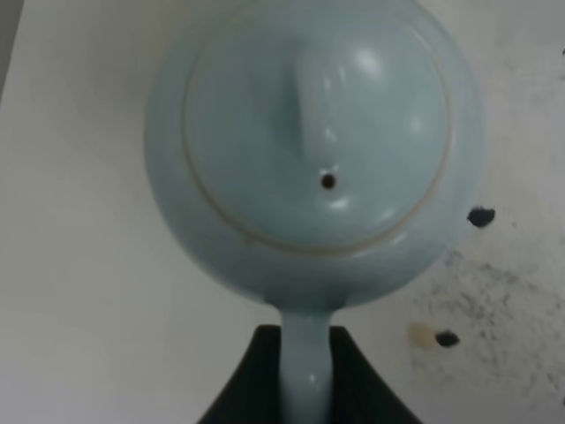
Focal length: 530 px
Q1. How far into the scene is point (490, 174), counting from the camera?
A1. 248 millimetres.

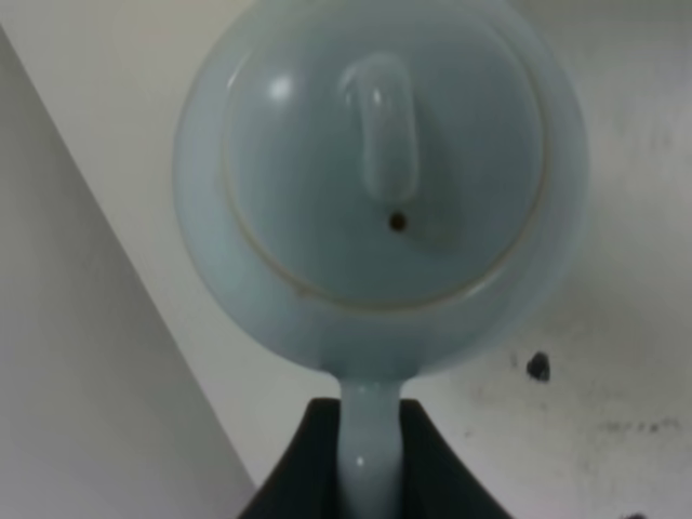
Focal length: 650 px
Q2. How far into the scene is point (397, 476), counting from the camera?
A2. 97 millimetres.

